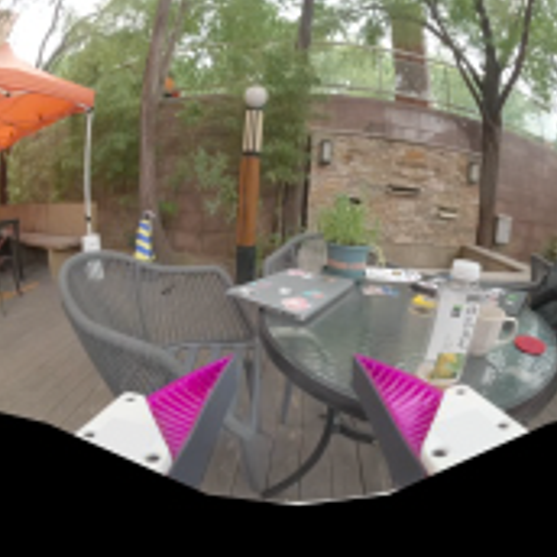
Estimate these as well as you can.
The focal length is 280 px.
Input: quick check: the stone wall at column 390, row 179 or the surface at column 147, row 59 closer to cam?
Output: the surface at column 147, row 59
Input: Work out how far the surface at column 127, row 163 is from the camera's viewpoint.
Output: 2.72 m
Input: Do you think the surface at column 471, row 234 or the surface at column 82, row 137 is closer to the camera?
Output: the surface at column 82, row 137
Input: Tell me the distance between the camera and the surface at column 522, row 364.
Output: 0.36 m
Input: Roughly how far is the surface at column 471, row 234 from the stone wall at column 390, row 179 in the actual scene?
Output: 1.37 m
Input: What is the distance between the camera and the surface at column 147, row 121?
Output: 2.45 m
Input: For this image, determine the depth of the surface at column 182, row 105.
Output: 2.61 m
